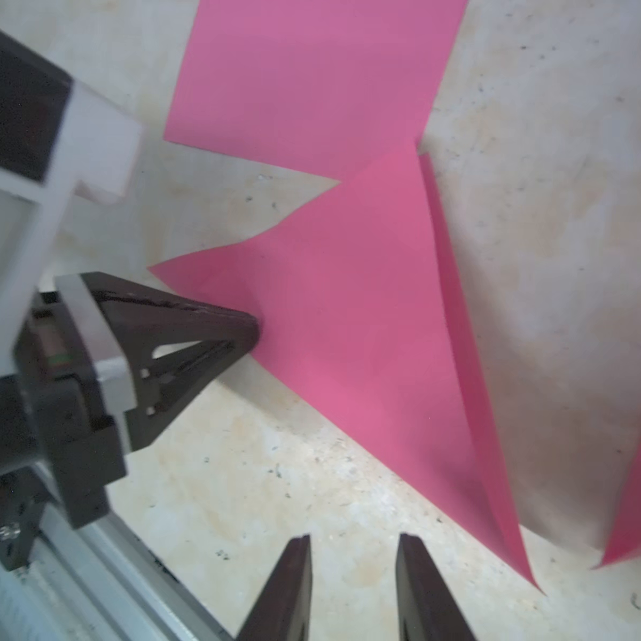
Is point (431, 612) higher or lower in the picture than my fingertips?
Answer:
lower
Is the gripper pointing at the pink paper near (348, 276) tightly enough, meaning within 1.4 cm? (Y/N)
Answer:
N
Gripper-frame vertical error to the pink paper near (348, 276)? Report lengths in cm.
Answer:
up 3.1 cm
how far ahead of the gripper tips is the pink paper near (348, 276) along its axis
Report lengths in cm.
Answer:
11.8 cm
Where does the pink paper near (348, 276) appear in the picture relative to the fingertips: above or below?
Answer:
above
